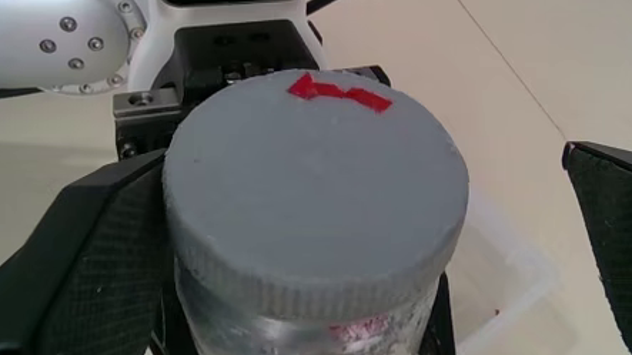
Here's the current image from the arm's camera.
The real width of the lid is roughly 45 mm.
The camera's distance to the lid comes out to 82 mm.
